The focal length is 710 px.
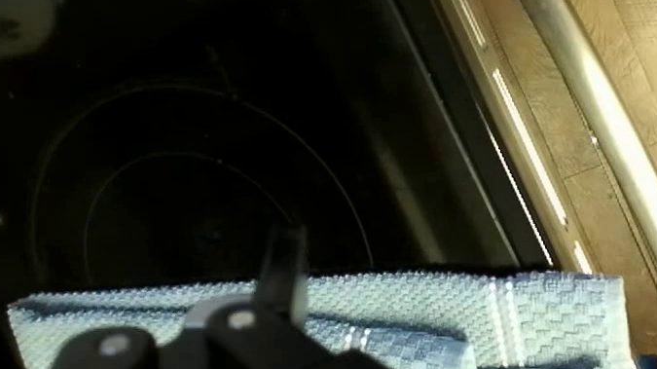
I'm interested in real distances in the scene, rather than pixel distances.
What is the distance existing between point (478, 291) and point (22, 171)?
0.302 metres

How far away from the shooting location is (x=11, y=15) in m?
0.447

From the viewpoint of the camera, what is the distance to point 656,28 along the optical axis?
1.162 metres

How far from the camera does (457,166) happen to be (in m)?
0.371

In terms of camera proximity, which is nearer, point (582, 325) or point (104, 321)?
point (582, 325)

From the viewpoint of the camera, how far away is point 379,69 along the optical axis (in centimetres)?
37.3

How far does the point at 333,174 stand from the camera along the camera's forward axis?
1.311 feet

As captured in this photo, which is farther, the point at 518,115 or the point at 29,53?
the point at 29,53

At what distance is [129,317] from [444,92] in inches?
9.50

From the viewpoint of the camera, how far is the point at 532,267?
0.372 metres

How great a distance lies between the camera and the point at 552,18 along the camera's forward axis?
1.288 ft

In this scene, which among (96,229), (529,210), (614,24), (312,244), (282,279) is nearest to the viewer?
(282,279)

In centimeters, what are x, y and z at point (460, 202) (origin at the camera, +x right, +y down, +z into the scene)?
(7.0, 1.0, 37.5)

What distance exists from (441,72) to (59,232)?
0.276m

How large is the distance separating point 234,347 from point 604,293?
288 mm

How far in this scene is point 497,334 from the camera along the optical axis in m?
0.383

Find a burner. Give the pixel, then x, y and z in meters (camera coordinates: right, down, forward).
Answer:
(200, 224), at (-0.077, 0.024, 0.440)

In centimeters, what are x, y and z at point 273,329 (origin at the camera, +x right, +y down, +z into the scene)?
(-0.9, 2.4, 11.6)
